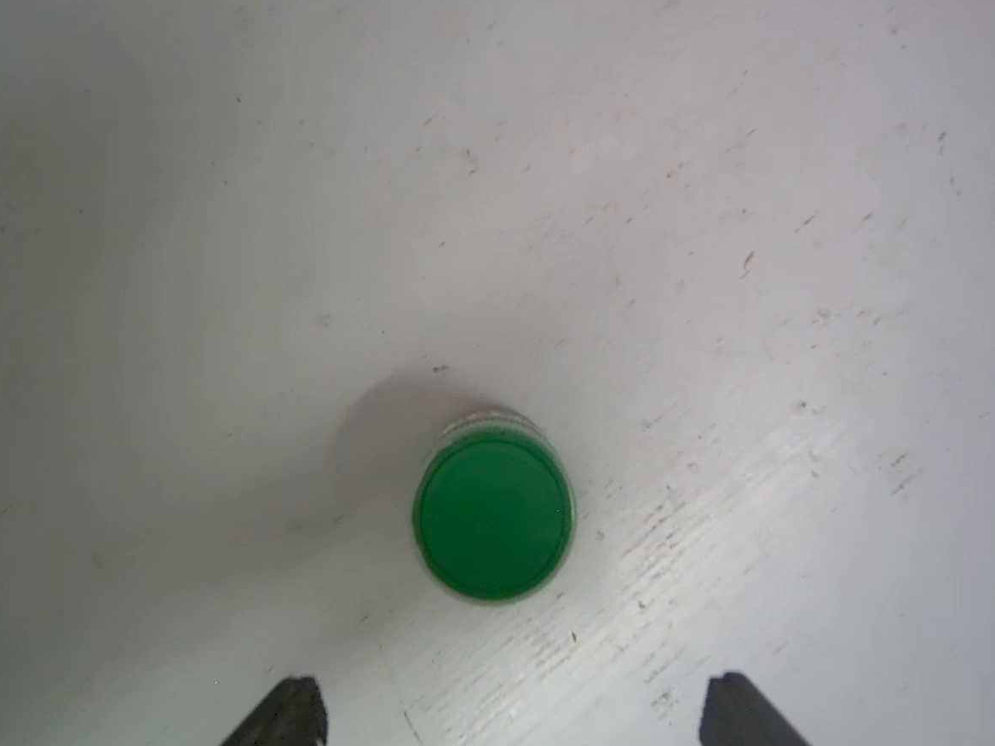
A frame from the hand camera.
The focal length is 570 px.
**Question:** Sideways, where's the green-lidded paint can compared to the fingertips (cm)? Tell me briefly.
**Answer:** Roughly 0.4 cm left for the green-lidded paint can.

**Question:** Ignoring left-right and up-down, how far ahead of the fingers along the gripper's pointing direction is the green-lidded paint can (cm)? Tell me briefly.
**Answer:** Close to 2.7 cm.

